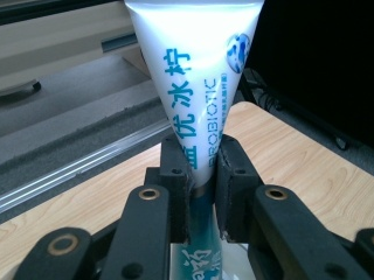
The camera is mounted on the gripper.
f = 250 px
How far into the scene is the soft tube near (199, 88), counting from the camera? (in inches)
It's about 3.0 inches away.
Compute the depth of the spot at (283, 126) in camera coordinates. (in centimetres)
It's 52.5 centimetres away.
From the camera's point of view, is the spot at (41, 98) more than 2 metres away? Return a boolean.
False
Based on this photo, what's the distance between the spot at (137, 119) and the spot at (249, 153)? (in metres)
roughly 1.095 metres
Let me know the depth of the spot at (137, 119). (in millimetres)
Estimated at 1474 millimetres.
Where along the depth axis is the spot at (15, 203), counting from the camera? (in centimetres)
It's roughly 106.1 centimetres from the lens.
